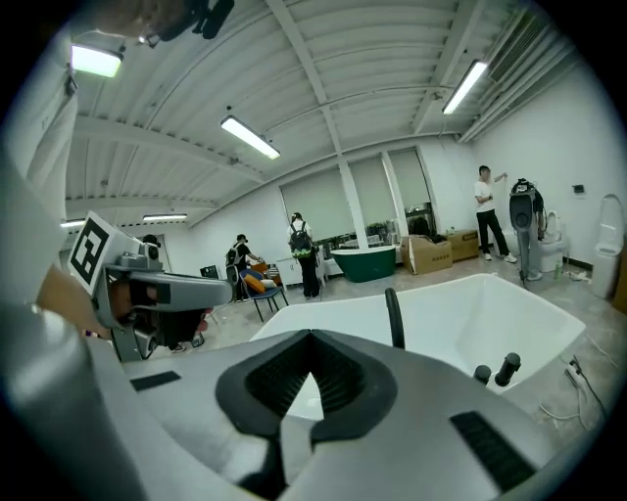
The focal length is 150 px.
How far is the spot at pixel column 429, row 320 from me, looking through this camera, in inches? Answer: 27.5 inches
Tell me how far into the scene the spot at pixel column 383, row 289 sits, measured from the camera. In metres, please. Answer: 2.152 metres
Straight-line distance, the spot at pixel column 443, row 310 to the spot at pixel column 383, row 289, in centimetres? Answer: 153.0 centimetres
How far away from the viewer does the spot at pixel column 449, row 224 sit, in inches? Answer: 95.6 inches
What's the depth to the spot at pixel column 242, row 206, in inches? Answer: 140.1 inches
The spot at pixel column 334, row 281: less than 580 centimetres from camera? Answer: Yes
